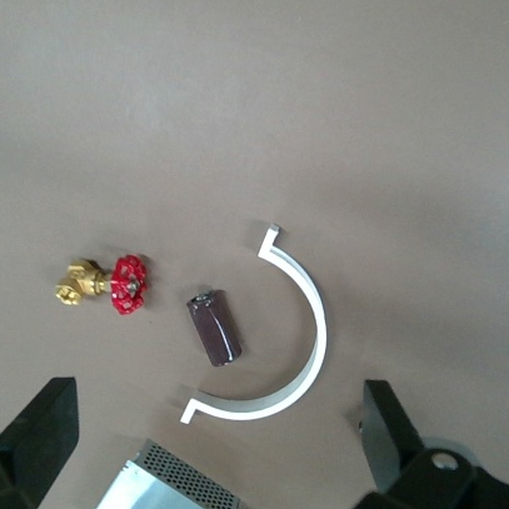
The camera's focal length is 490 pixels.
the capacitor seen at (214, 329) L/R: left
gripper advance to level with the capacitor seen at (214, 329): 25.6 centimeters
